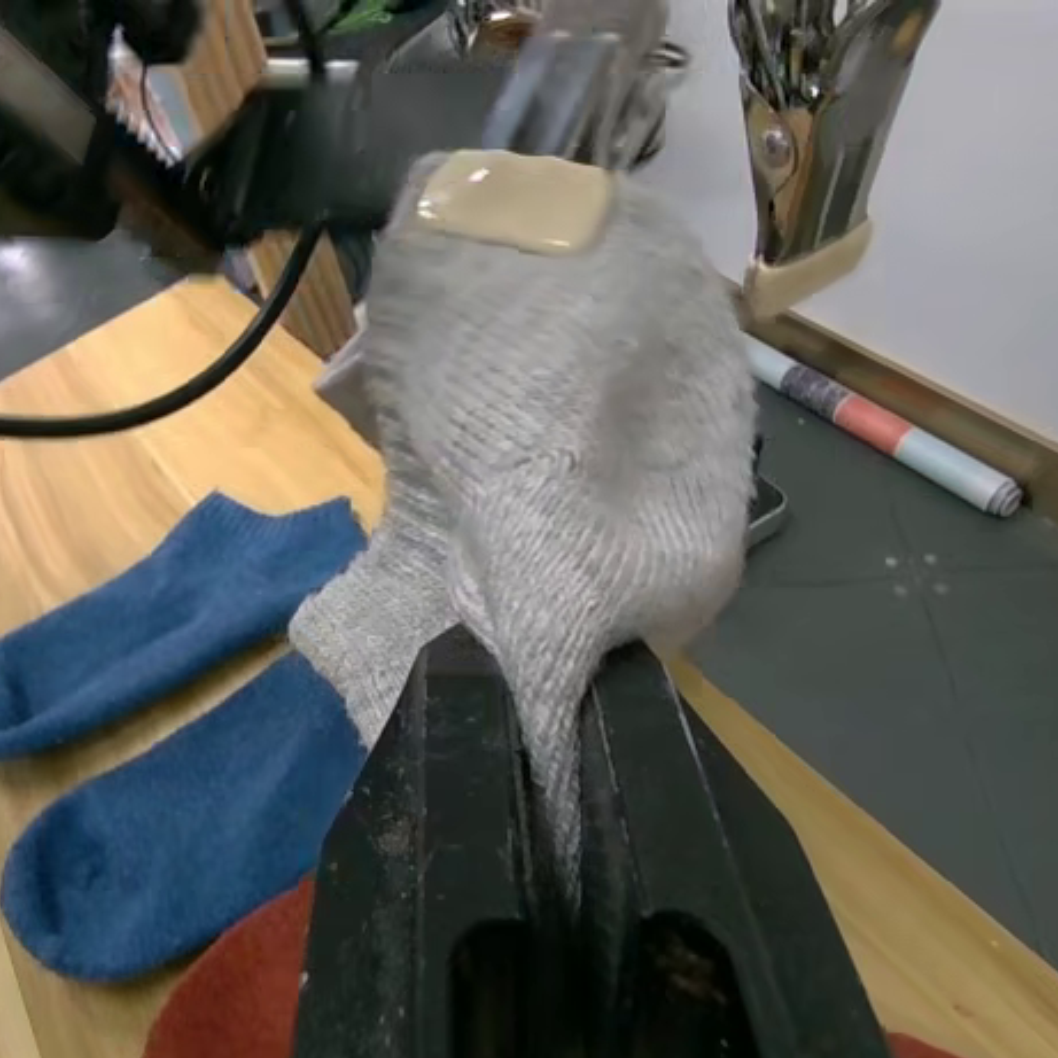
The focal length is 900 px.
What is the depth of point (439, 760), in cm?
6.6
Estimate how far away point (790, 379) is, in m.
1.220
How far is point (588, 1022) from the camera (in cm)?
6.4
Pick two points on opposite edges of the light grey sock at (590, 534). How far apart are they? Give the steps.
Real span ≈ 4.0 cm
Edge pixels: (392, 496), (739, 563)
Span in pixels = √((739 - 392)² + (563 - 496)²) = 353 px
